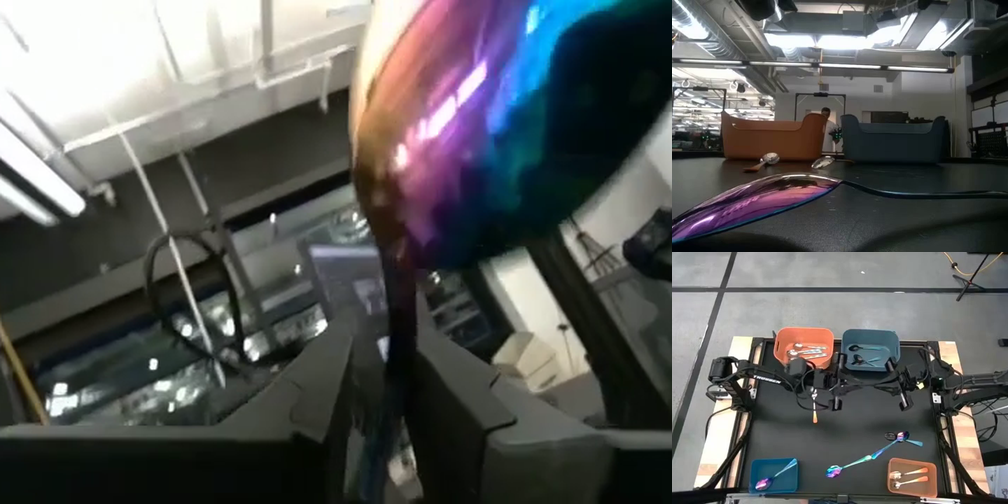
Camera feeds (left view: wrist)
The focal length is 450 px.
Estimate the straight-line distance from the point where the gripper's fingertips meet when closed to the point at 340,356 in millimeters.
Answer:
30

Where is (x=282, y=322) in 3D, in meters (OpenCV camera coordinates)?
(-0.389, 0.507, 3.245)

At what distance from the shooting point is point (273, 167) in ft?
10.38

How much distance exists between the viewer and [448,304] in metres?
3.73

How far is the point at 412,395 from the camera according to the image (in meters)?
0.09

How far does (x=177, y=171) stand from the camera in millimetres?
3052

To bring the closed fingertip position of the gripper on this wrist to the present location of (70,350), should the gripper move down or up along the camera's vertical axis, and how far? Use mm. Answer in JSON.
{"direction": "down", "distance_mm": 598}

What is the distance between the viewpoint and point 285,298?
3.28m

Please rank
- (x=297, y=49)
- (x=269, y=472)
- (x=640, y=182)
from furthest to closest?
(x=640, y=182), (x=297, y=49), (x=269, y=472)

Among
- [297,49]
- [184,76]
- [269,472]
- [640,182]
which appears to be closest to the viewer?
[269,472]

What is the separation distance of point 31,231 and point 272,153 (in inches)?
62.80

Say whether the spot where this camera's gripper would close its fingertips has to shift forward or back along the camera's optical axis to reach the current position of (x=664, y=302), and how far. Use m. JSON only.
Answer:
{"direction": "forward", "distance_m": 2.078}

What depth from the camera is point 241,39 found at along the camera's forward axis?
2.40 metres

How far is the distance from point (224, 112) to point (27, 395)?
2.16 meters

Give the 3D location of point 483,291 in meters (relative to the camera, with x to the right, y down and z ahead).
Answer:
(1.125, 0.305, 3.473)

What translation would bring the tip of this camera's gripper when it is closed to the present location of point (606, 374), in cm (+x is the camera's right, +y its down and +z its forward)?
(29.7, 11.8, 40.0)

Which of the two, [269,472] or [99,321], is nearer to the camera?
[269,472]

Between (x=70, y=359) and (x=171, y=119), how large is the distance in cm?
169.3

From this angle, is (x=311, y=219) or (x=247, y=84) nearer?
(x=247, y=84)

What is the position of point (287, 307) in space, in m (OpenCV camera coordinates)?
(-0.351, 0.399, 3.268)

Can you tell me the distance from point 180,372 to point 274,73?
2084 mm

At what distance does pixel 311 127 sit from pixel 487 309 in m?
1.89

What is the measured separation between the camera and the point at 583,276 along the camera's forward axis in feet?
1.73

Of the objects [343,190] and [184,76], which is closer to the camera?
[184,76]

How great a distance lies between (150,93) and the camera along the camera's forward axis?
241.1 cm

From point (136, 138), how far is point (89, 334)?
125.6 cm

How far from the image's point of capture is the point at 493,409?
0.207 feet
